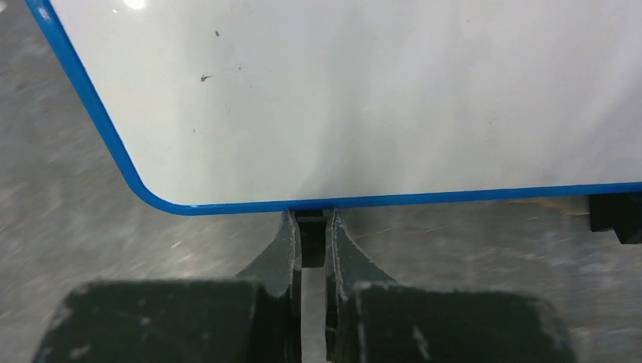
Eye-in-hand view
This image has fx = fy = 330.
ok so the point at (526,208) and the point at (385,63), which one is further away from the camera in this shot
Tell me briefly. I'd go with the point at (526,208).
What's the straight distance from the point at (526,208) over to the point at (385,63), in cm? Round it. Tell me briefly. Somewhere around 12 cm.
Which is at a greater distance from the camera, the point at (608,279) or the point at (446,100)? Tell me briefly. The point at (608,279), it's more distant.
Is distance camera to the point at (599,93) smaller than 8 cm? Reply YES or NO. NO.
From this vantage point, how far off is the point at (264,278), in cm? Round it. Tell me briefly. About 7 cm from the camera.
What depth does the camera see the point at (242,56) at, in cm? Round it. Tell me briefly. Depth: 10 cm.
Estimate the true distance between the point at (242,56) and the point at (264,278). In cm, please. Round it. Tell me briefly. Roughly 6 cm.
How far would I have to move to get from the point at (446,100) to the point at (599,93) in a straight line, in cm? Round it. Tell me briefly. Around 5 cm, point to point.
